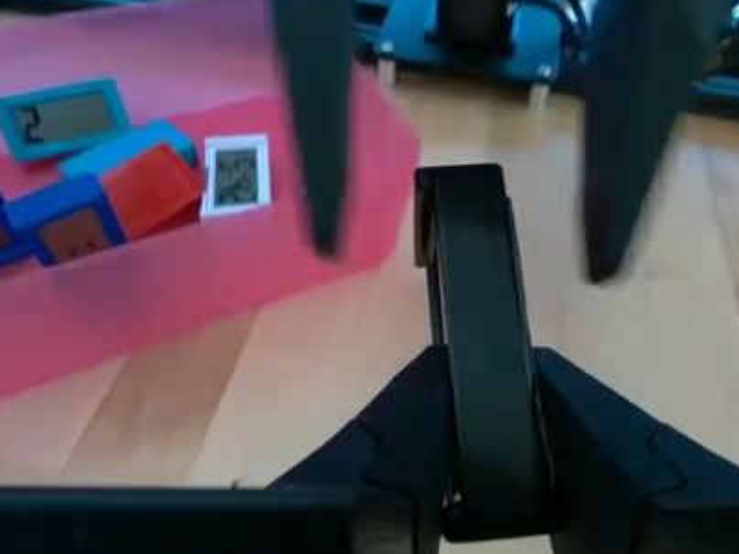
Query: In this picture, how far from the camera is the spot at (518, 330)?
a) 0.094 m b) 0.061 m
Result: a
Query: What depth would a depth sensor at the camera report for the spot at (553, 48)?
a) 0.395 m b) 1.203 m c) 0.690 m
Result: a
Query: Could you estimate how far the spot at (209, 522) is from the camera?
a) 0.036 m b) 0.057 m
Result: a
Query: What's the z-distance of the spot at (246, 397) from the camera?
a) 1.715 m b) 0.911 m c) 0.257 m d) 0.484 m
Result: c
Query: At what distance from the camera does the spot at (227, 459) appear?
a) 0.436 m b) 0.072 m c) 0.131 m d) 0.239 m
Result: d
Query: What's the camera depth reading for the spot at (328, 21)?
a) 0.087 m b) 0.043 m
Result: a
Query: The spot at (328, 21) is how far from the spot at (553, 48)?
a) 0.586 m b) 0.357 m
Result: b
